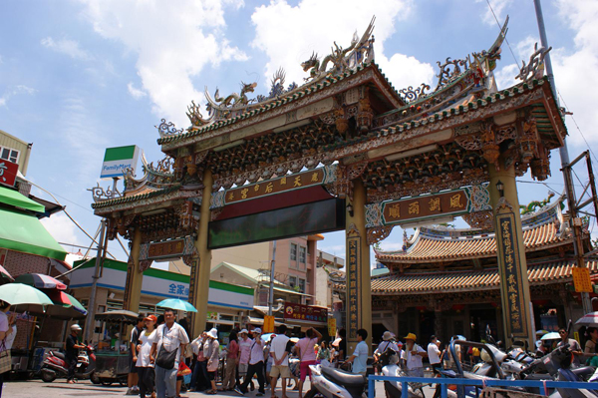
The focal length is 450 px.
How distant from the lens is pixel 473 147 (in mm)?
9742

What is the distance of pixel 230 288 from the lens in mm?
27391

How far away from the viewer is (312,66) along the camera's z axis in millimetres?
13109

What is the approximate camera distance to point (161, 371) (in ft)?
21.9

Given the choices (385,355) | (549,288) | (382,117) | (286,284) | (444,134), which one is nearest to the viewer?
(385,355)

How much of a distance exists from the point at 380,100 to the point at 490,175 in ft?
11.9

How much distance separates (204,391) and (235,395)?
3.31ft

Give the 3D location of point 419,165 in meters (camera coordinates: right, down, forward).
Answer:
(2.86, -0.81, 10.73)

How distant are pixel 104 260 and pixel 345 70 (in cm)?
1275

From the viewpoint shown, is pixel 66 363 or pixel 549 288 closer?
pixel 66 363

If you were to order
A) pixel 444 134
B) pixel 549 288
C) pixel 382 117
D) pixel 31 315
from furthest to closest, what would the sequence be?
pixel 549 288, pixel 31 315, pixel 382 117, pixel 444 134

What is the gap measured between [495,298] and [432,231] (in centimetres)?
492

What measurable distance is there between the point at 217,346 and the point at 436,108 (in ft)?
25.6

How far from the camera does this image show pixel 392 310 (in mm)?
22844

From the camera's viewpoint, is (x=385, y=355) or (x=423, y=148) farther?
(x=423, y=148)

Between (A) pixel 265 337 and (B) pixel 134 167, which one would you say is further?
(B) pixel 134 167

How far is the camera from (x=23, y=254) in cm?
1683

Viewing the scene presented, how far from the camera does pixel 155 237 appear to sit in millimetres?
16469

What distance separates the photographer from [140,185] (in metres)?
17.1

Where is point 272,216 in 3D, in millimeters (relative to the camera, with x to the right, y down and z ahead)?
(-765, 519, 13047)

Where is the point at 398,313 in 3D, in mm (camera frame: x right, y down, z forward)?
(4999, 5778, 22719)

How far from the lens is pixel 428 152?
10414 millimetres

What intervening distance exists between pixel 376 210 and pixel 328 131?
2658 millimetres
